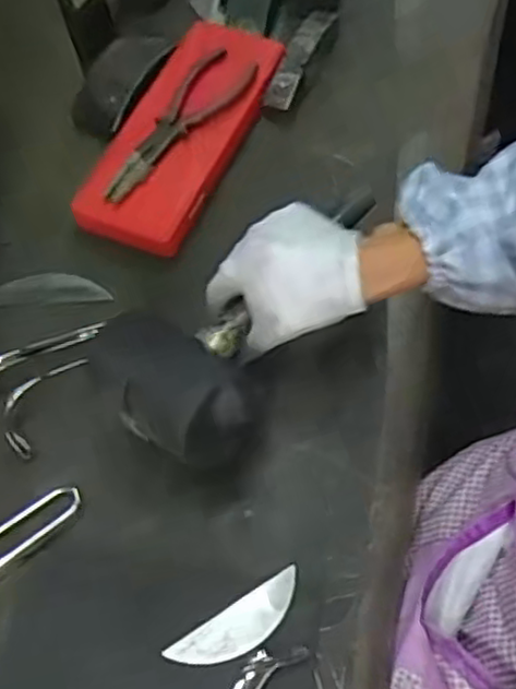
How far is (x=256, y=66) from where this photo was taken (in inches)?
29.21

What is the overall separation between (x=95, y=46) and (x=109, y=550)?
1.588ft

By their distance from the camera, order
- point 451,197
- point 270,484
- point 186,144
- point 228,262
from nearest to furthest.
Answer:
point 451,197 < point 228,262 < point 270,484 < point 186,144

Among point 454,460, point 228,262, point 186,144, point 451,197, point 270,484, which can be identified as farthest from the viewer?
point 186,144

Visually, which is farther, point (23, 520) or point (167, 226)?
point (167, 226)

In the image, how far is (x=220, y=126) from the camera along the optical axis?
2.316ft

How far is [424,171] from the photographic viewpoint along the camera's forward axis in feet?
1.585

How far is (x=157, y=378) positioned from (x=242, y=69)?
388 mm

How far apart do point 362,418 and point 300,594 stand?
0.474 ft

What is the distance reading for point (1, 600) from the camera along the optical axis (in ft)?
1.672

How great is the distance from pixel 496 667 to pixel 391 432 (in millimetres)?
189

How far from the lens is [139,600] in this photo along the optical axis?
50.4 centimetres

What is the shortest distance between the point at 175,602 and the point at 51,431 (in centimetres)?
17.0

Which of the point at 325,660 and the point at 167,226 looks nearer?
the point at 325,660

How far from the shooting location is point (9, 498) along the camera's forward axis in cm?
56.1

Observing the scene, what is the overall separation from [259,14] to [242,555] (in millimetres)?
550

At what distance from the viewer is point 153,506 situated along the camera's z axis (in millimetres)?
548

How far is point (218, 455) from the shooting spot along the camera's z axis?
48.7 cm

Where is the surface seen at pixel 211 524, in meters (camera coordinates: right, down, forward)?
(-0.033, 0.130, 0.535)

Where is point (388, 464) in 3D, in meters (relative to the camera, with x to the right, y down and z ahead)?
(0.098, 0.090, 0.552)

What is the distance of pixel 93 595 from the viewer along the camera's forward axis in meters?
0.508

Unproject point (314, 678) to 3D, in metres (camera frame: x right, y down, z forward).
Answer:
(0.037, 0.217, 0.474)

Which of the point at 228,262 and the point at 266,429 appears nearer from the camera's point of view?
the point at 228,262
